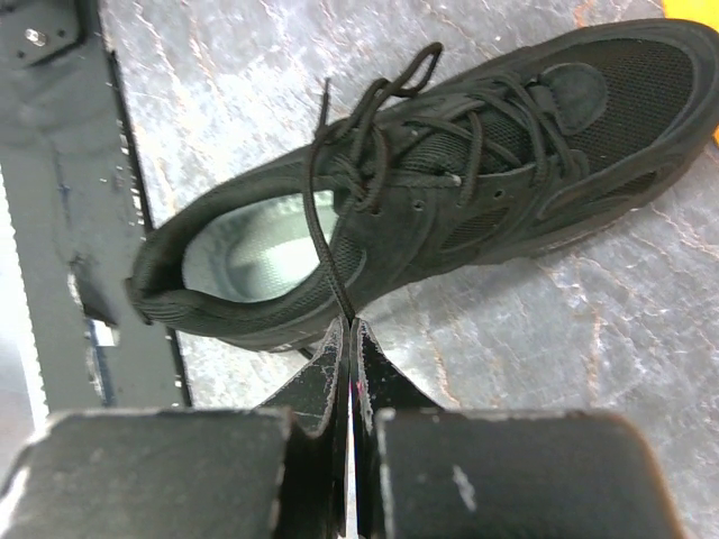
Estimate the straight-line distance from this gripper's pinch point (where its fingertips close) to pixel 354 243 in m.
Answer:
0.036

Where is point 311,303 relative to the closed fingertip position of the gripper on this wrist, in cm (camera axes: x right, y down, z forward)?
(-1.7, -0.7, 3.4)

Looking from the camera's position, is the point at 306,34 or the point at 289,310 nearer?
the point at 289,310

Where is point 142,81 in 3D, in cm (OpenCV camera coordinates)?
(-15.8, -13.9, 31.9)

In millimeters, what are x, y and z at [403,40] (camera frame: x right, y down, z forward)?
(29, -141, 268)

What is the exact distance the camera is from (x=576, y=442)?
33 mm

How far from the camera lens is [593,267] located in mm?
235

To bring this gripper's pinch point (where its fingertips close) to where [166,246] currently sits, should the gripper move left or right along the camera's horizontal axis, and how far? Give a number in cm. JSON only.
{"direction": "left", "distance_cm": 7.4}

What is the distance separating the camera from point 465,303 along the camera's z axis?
0.251m

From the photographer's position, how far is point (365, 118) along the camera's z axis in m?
0.157

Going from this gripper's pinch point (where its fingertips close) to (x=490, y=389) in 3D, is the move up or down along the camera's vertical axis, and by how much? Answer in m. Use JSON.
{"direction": "down", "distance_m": 0.046}

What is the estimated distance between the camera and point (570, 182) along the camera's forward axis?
174mm

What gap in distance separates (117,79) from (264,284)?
224 mm

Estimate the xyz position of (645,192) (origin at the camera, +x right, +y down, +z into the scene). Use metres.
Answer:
(0.132, -0.036, 0.200)

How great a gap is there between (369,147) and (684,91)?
129mm

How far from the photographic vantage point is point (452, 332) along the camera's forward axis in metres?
0.252

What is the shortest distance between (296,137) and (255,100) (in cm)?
4.1

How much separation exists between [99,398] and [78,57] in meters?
0.256

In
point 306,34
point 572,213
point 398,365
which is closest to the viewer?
point 572,213

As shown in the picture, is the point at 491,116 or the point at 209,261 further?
the point at 209,261

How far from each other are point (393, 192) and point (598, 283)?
14.4 centimetres

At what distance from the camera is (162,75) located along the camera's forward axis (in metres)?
0.314

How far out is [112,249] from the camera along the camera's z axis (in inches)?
12.42

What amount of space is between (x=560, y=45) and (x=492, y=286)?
0.403ft

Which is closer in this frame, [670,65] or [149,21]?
[670,65]

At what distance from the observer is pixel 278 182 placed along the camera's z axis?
180 millimetres

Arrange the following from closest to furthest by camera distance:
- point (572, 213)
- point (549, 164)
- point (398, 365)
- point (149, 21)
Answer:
point (549, 164)
point (572, 213)
point (398, 365)
point (149, 21)
